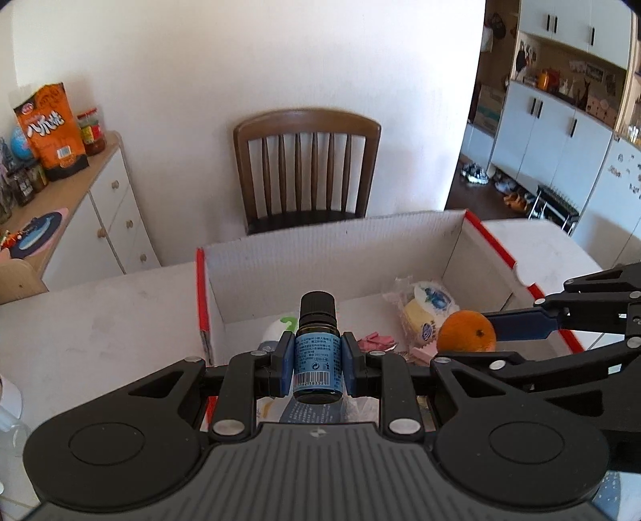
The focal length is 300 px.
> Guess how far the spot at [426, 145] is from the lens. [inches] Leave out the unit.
42.8
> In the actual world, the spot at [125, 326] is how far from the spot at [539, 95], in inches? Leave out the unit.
102.9
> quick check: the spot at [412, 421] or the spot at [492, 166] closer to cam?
spot at [412, 421]
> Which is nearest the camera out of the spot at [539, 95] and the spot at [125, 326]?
spot at [125, 326]
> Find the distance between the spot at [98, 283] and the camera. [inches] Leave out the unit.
13.6
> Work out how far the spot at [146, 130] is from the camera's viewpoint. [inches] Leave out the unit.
29.6
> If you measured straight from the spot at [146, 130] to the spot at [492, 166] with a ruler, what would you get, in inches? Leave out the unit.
103.8
